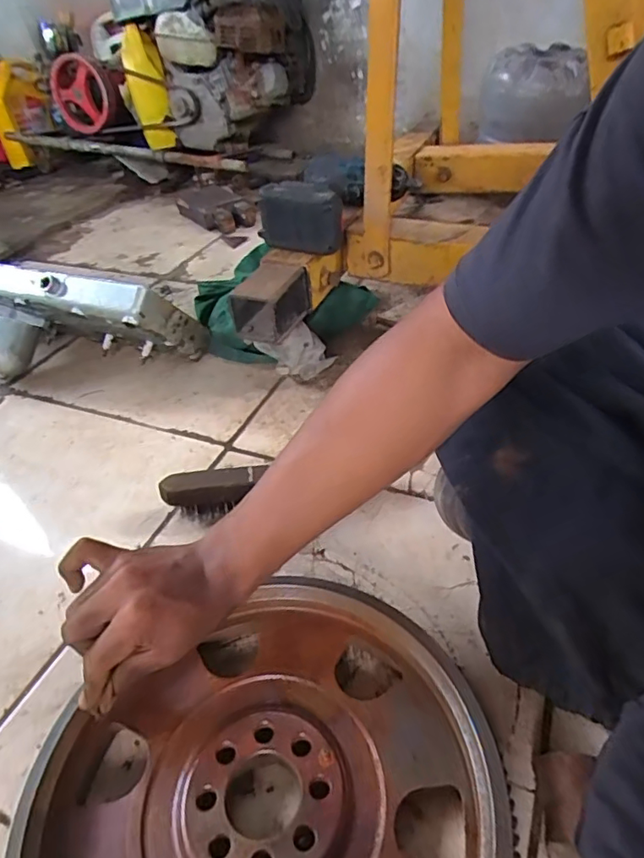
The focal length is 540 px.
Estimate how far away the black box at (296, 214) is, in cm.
72.0
